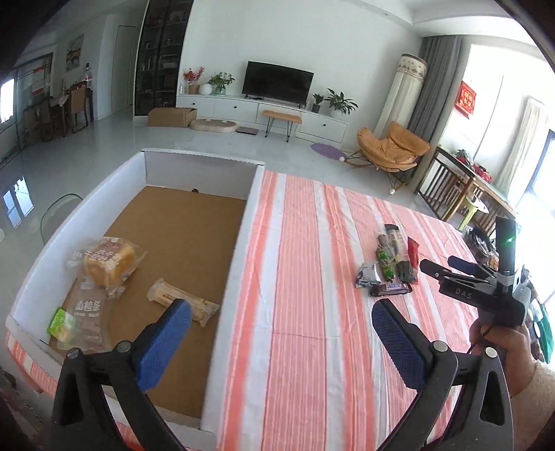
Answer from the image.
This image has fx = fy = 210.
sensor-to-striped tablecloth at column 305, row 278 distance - 376 mm
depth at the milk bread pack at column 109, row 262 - 237 mm
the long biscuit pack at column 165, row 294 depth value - 275 mm
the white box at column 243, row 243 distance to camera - 276 mm
